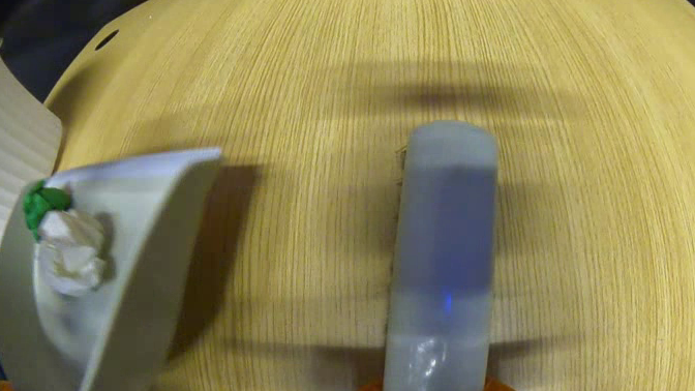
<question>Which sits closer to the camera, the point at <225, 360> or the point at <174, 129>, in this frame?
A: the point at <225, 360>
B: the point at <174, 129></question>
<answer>A</answer>
